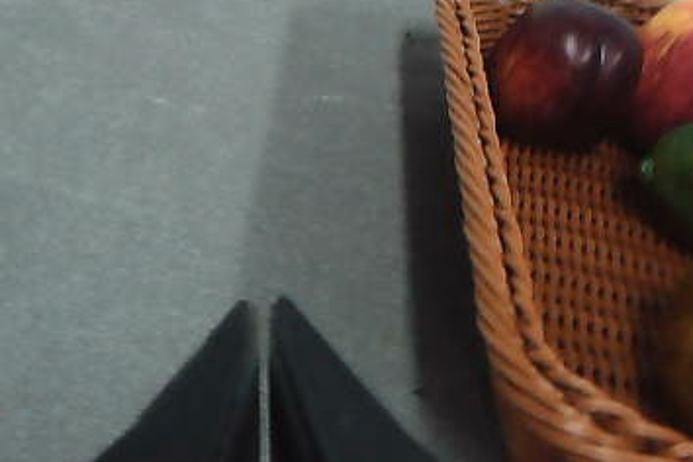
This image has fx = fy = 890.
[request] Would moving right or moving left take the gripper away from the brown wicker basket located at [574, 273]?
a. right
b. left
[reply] b. left
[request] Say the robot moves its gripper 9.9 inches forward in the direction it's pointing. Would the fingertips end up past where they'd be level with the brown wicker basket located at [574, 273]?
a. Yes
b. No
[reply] a. Yes
